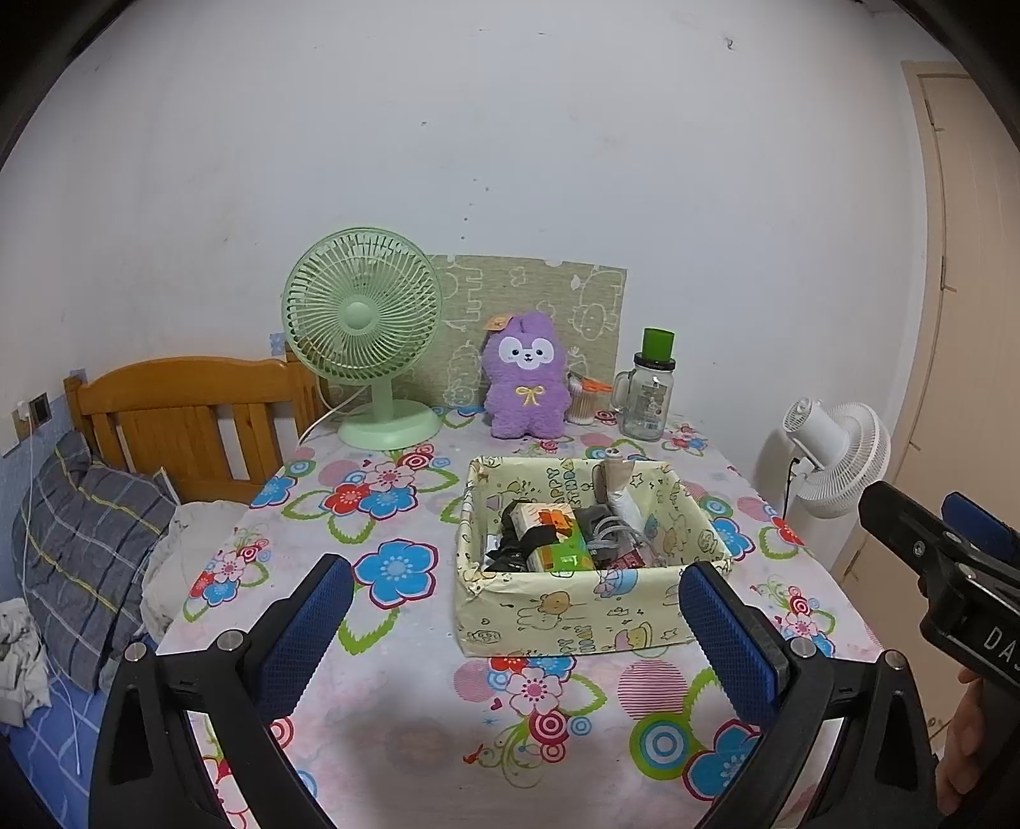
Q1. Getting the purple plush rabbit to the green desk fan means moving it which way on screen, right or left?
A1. left

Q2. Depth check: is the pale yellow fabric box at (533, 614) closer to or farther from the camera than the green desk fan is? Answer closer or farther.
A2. closer

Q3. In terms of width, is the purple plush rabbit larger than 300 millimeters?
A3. No

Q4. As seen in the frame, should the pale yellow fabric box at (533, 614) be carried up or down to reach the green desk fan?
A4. up

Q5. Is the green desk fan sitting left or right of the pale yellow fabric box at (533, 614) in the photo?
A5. left

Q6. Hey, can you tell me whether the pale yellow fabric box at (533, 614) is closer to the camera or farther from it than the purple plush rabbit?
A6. closer

